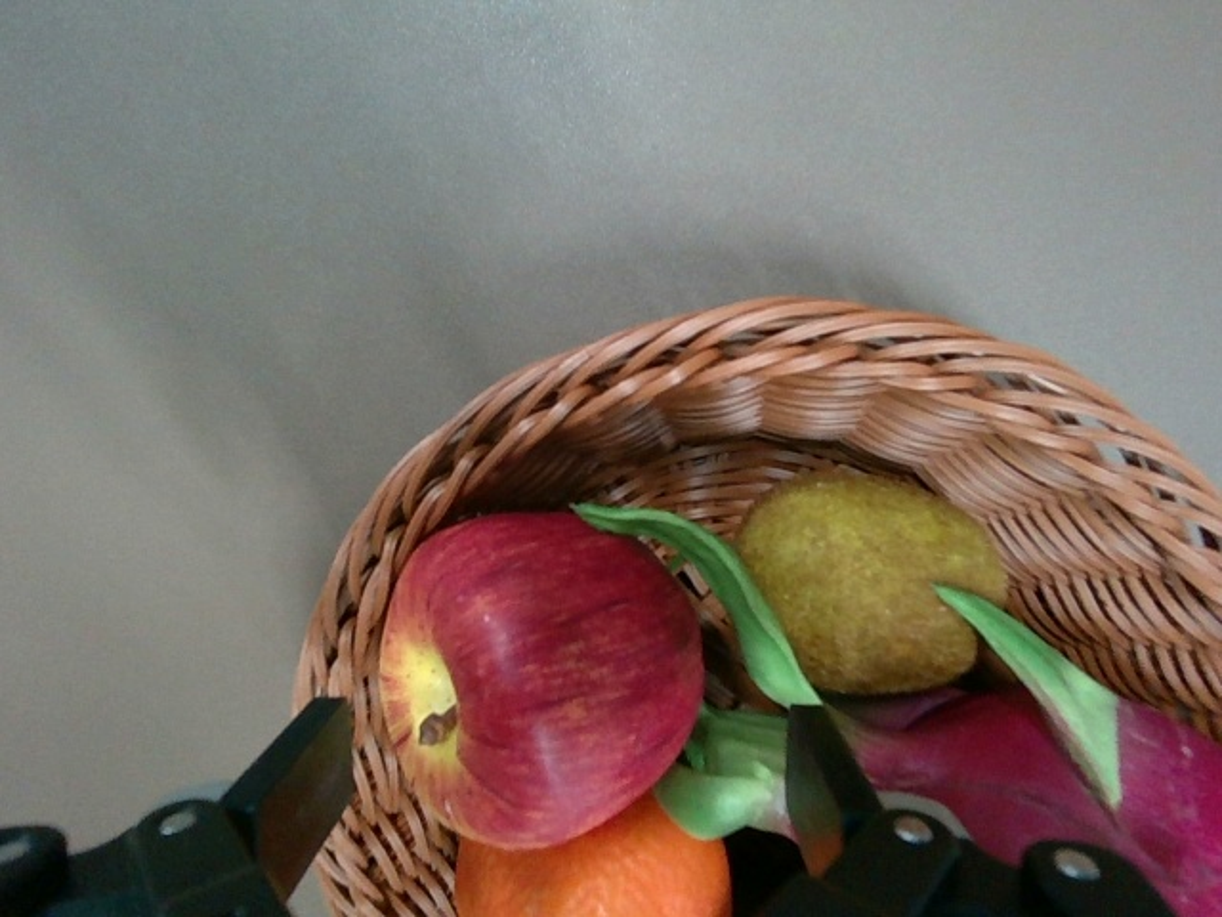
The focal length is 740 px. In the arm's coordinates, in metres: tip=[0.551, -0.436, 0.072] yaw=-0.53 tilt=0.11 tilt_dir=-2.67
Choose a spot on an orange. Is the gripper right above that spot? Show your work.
Orange: pixel (594, 862)
Spot straight below the gripper: (570, 746)
Offset right in the image ≈ 0.005 m
Offset up in the image ≈ -0.028 m
Image right, in the arm's axes = (cos(yaw), sin(yaw)) = (cos(-0.53), sin(-0.53)) = (0.863, -0.506)
Image up, in the arm's axes = (-sin(yaw), cos(yaw)) = (0.506, 0.863)
Move = offset right × image right + offset up × image up = 0.005 × (0.863, -0.506) + (-0.028) × (0.506, 0.863) = (-0.010, -0.027) m
Goal = tip + move = (0.551, -0.436) + (-0.010, -0.027) = (0.541, -0.463) m
Length of the move = √((-0.010)² + (-0.027)²) = 0.029 m
Lined up (within 0.02 m)? 0.029 ≥ 0.02, so no
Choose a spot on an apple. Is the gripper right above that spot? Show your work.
Apple: pixel (543, 679)
Spot straight below the gripper: (570, 746)
Offset right in the image ≈ -0.001 m
Offset up in the image ≈ 0.027 m
Image right, in the arm's axes = (cos(yaw), sin(yaw)) = (cos(-0.53), sin(-0.53)) = (0.863, -0.506)
Image up, in the arm's axes = (-sin(yaw), cos(yaw)) = (0.506, 0.863)
Move = offset right × image right + offset up × image up = -0.001 × (0.863, -0.506) + 0.027 × (0.506, 0.863) = (0.013, 0.024) m
Goal = tip + move = (0.551, -0.436) + (0.013, 0.024) = (0.564, -0.412) m
Length of the move = √(0.013² + 0.024²) = 0.027 m
Lined up (within 0.02 m)? 0.027 ≥ 0.02, so no
